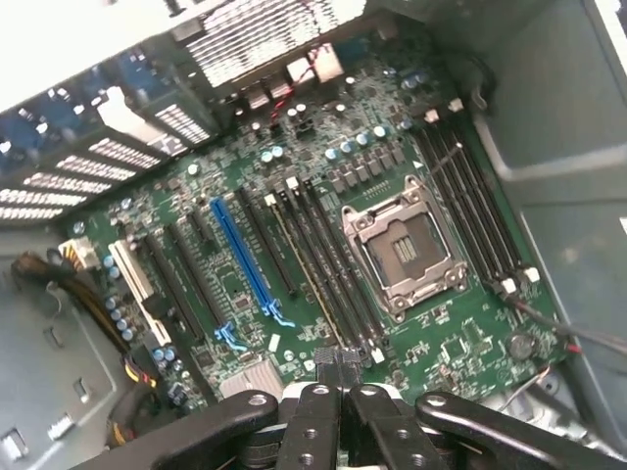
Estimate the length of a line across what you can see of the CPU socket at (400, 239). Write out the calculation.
True size ≈ 8.3 cm
Edge pixels: (383, 203), (428, 296)
Size in pixels = √((428 − 383)² + (296 − 203)²) = 103 px
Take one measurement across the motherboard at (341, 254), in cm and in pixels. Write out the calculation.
True size ≈ 30.9 cm
Edge pixels: (151, 354), (494, 175)
Size in pixels = √((494 − 151)² + (354 − 175)²) = 387 px
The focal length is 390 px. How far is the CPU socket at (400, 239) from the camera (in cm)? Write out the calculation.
Distance from the camera = focal length × true size ÷ size in pixels = 390 × 8.3 ÷ 103 = 31.4 cm
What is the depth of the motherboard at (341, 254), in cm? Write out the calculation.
Distance from the camera = focal length × true size ÷ size in pixels = 390 × 30.9 ÷ 387 = 31.1 cm
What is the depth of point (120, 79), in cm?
18.4
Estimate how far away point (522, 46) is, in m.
0.226
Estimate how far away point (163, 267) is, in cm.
29.8
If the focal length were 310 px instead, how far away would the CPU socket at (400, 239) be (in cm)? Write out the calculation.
Distance from the camera = focal length × true size ÷ size in pixels = 310 × 8.3 ÷ 103 = 25.0 cm
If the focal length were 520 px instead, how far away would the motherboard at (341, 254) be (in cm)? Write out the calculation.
Distance from the camera = focal length × true size ÷ size in pixels = 520 × 30.9 ÷ 387 = 41.5 cm
